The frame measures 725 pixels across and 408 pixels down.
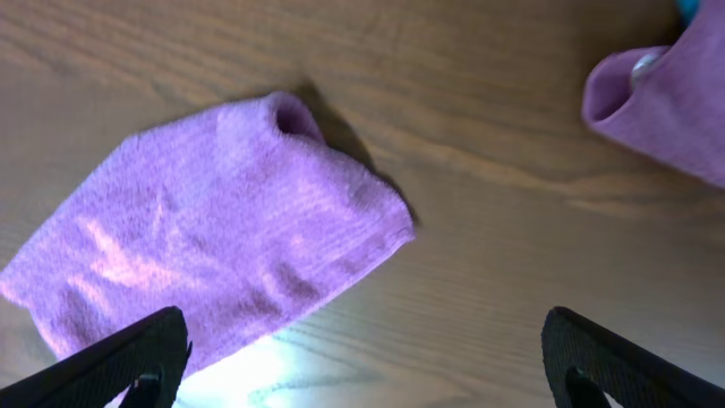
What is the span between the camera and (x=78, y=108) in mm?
288

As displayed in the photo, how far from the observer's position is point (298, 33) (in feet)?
0.937

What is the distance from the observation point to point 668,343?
0.307 metres

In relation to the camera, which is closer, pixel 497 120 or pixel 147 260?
pixel 147 260

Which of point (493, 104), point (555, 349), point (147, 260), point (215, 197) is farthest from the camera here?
point (493, 104)

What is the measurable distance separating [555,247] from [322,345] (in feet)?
0.685

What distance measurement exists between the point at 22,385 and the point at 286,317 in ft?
0.767

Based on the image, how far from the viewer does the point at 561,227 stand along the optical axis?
30.0 cm

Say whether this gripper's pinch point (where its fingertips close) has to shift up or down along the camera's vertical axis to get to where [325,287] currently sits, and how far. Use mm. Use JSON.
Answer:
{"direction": "down", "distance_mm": 32}

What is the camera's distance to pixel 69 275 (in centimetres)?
28.1

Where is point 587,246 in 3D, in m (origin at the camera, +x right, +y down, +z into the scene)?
(0.188, 0.036, 0.301)

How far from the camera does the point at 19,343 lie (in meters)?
0.302

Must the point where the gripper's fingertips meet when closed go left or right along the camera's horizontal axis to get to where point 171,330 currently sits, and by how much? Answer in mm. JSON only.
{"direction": "left", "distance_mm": 46}

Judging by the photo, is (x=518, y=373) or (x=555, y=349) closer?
(x=555, y=349)

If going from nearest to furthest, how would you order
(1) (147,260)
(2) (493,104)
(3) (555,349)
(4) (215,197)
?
(3) (555,349), (4) (215,197), (1) (147,260), (2) (493,104)

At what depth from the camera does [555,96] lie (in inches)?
11.47

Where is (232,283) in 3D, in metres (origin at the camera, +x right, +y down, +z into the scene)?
(-0.101, 0.066, 0.295)

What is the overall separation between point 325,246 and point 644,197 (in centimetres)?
26.2

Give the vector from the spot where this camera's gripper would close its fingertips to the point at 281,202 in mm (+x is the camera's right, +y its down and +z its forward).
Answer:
(-56, -35, 172)

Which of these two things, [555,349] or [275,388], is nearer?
[555,349]

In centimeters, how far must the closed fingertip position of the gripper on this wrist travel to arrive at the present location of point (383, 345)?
22.8

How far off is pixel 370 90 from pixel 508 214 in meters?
0.149

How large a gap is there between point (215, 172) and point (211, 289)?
0.331ft

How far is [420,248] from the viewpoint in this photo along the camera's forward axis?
11.82 inches

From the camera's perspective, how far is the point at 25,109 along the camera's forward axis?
287 millimetres

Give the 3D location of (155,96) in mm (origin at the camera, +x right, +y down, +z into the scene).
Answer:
(-160, -83, 288)

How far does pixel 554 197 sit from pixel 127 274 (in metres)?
0.342
